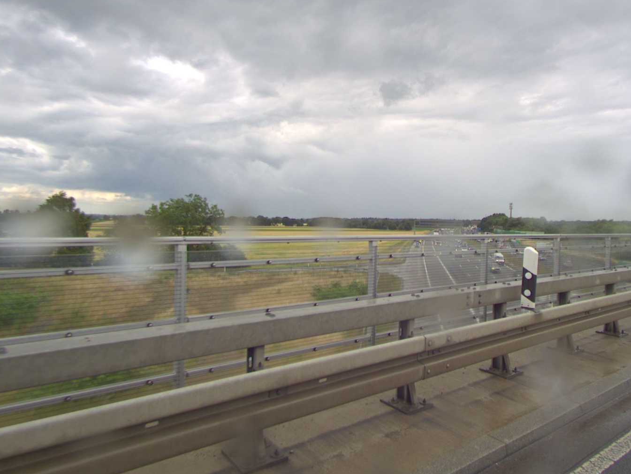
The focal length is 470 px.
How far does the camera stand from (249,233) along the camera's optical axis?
395 cm

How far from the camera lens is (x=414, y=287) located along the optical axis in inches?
202

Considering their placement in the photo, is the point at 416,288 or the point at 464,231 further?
the point at 464,231

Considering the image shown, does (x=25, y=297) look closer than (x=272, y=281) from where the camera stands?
Yes

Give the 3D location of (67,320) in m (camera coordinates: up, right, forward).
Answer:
(-8.16, -25.34, 50.11)

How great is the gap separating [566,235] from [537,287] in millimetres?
3314

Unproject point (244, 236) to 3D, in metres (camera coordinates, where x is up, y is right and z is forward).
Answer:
(0.01, -0.57, 3.87)

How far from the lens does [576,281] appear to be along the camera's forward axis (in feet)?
16.7

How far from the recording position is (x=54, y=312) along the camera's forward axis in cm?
5324

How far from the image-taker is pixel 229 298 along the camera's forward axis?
59.1 m

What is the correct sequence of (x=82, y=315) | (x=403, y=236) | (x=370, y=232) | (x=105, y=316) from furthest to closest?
(x=82, y=315), (x=105, y=316), (x=403, y=236), (x=370, y=232)

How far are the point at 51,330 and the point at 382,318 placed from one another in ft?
109

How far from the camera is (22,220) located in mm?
82480

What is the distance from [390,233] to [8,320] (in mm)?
60000

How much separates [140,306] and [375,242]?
2096 inches

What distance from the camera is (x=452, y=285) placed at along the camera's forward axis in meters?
5.50

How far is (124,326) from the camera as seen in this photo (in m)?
45.0

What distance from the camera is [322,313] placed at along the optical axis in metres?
44.4

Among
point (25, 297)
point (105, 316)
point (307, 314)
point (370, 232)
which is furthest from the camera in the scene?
point (25, 297)

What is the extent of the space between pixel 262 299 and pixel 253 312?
13.5m

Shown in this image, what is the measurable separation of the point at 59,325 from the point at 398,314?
111 feet

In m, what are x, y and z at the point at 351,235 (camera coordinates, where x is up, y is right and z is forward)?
(0.01, 0.36, 4.50)

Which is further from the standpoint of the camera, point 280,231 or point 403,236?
point 403,236
